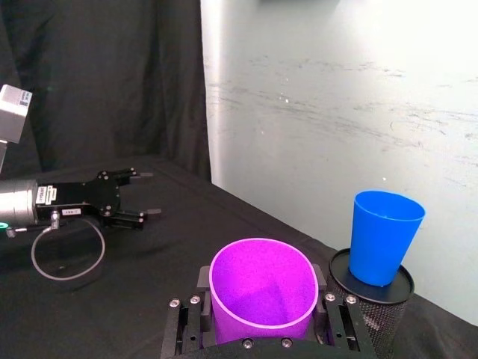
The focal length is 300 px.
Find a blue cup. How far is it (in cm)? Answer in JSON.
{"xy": [387, 218], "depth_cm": 25.4}
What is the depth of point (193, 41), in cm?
91.3
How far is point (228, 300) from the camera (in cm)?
16.6
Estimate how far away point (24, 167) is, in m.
0.761
